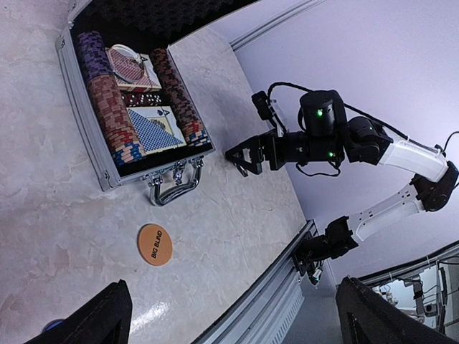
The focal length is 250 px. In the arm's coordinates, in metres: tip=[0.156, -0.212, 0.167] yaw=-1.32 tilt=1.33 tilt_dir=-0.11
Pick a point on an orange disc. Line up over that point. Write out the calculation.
Orange disc: pixel (153, 240)
Going straight down, the gripper lands at: (76, 305)
Gap right in the picture ≈ 0.074 m
Gap up in the picture ≈ 0.094 m
Picture right, in the arm's axes = (cos(yaw), sin(yaw)) = (cos(-1.32), sin(-1.32)) = (0.248, -0.969)
Picture up, in the arm's axes = (-sin(yaw), cos(yaw)) = (0.969, 0.248)
Move = gap right · picture right + gap up · picture up = 0.074 · (0.248, -0.969) + 0.094 · (0.969, 0.248) = (0.109, -0.048) m
New position = tip + move = (0.156, -0.212) + (0.109, -0.048) = (0.265, -0.260) m
Distance to move = √(0.109² + (-0.048)²) = 0.119 m
Lined up to begin with (within 0.02 m)? 0.119 ≥ 0.02, so no
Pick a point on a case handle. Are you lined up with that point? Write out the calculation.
Case handle: pixel (158, 198)
Going straight down, the gripper lands at: (76, 305)
Gap right in the picture ≈ 0.063 m
Gap up in the picture ≈ 0.142 m
Picture right, in the arm's axes = (cos(yaw), sin(yaw)) = (cos(-1.32), sin(-1.32)) = (0.248, -0.969)
Picture up, in the arm's axes = (-sin(yaw), cos(yaw)) = (0.969, 0.248)
Move = gap right · picture right + gap up · picture up = 0.063 · (0.248, -0.969) + 0.142 · (0.969, 0.248) = (0.153, -0.026) m
New position = tip + move = (0.156, -0.212) + (0.153, -0.026) = (0.309, -0.238) m
Distance to move = √(0.153² + (-0.026)²) = 0.155 m
Lined up (within 0.02 m)? 0.155 ≥ 0.02, so no
